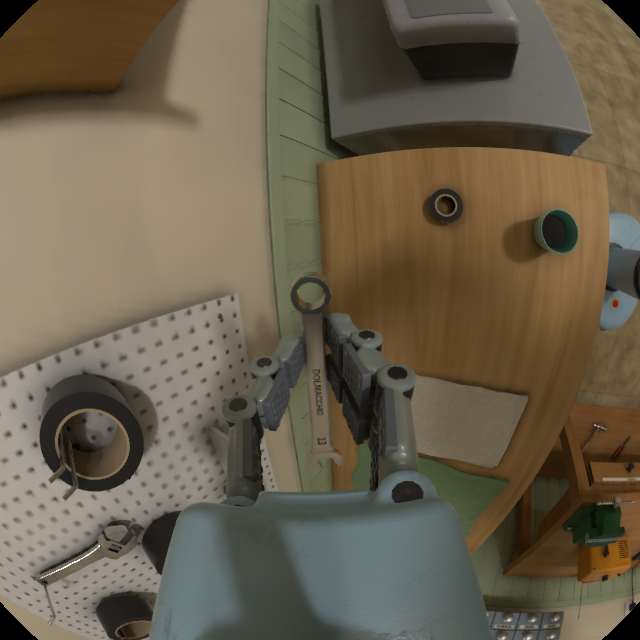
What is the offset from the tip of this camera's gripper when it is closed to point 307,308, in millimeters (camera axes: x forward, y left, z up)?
(-12, 4, 26)

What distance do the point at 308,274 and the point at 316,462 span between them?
162 mm

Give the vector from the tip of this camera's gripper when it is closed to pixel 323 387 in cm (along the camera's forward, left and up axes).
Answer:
(1.4, -0.5, -2.3)

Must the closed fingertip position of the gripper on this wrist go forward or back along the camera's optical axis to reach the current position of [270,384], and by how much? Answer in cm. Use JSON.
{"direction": "back", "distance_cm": 3.6}

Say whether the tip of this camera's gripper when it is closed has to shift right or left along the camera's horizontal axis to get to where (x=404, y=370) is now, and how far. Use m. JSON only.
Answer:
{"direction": "right", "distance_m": 0.034}

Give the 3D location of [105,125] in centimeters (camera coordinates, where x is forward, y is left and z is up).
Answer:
(16.3, 25.3, 23.0)

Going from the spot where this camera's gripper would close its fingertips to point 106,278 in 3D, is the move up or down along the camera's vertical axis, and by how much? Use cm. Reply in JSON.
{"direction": "up", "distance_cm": 6.7}

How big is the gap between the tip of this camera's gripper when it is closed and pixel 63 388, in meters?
0.24

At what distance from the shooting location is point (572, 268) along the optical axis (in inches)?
11.47

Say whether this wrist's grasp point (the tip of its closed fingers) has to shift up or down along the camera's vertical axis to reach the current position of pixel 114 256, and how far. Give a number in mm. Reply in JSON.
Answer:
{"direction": "up", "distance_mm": 93}

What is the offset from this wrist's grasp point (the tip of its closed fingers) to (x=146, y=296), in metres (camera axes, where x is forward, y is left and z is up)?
(0.124, 0.213, 0.049)

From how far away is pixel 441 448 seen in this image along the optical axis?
52.7cm

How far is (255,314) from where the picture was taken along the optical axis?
43.7 centimetres

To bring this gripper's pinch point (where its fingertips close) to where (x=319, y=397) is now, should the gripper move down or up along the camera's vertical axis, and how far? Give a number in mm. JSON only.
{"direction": "down", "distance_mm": 30}

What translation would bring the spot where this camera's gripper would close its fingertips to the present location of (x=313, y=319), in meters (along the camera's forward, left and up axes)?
(-0.008, 0.001, 0.020)

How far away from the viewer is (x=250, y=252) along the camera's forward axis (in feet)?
1.34

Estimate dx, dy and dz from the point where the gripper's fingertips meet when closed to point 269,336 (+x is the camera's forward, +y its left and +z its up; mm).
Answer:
(329, 92, -11)

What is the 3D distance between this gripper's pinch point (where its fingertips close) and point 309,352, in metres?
0.004
